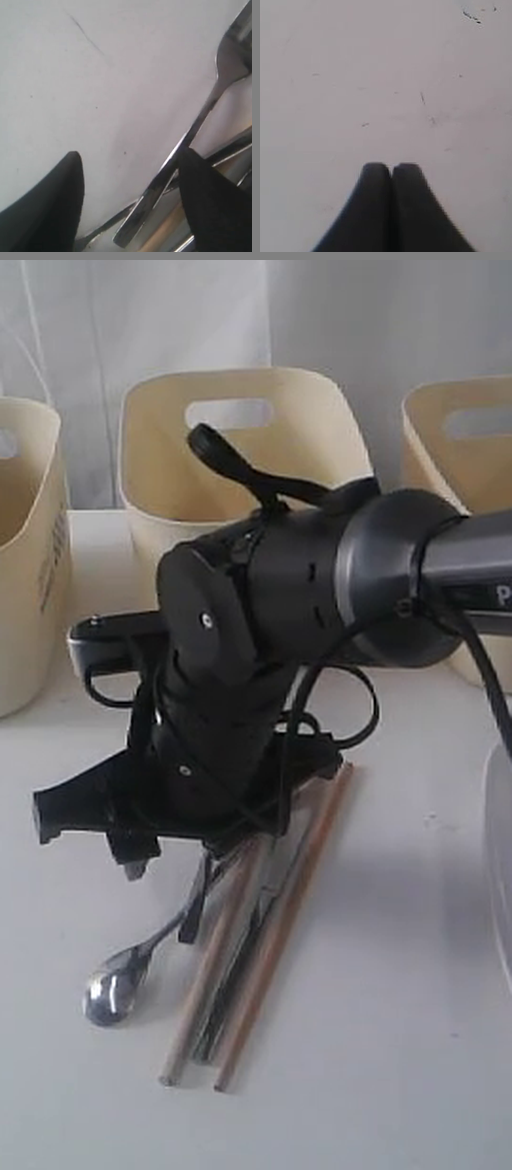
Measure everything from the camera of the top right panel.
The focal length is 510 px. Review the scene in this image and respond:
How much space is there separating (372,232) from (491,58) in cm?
21.6

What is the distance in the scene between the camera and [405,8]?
0.313m

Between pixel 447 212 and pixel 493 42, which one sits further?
pixel 493 42

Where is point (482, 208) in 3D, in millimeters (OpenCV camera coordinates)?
(43, 36, 235)

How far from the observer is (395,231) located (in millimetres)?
93

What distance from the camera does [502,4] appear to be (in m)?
0.312

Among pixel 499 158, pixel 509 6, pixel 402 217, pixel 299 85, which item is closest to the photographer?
pixel 402 217

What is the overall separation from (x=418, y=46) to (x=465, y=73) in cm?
3.3

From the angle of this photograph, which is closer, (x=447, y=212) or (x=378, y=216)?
(x=378, y=216)

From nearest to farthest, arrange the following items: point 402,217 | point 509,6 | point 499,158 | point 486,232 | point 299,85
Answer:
point 402,217 → point 486,232 → point 499,158 → point 299,85 → point 509,6

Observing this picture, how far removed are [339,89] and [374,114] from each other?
1.02 inches

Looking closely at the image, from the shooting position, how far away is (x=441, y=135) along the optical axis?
258mm

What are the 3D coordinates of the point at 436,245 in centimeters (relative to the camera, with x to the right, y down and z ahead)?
(0.8, 1.9, 8.4)

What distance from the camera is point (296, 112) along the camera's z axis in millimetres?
270

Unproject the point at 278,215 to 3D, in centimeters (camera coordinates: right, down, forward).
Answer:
(-4.9, 4.0, 23.7)

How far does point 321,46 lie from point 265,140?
6.9 centimetres

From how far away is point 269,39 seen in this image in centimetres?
30.2

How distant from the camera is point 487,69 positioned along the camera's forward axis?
0.923ft

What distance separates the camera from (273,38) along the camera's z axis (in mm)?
303

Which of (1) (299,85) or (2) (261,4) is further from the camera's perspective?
(2) (261,4)

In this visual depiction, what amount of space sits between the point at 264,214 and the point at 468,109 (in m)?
0.113

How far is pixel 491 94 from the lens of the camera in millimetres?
271

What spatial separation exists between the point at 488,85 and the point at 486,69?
1.1cm
